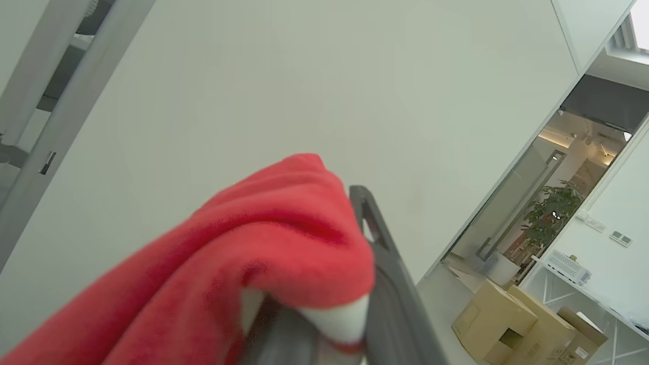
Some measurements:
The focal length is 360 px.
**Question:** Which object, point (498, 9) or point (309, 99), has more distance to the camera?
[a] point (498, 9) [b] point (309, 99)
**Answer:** [a]

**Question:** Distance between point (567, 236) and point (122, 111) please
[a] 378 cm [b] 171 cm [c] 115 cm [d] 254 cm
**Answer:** [a]

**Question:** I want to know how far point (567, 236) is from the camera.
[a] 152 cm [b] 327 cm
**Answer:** [b]

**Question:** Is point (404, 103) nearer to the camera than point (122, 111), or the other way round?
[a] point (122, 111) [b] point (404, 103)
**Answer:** [a]

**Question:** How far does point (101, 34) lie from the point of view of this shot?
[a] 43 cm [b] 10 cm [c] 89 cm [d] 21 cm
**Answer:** [a]

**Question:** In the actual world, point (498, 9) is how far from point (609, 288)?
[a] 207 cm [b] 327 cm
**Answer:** [b]

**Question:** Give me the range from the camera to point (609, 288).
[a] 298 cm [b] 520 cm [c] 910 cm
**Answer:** [a]

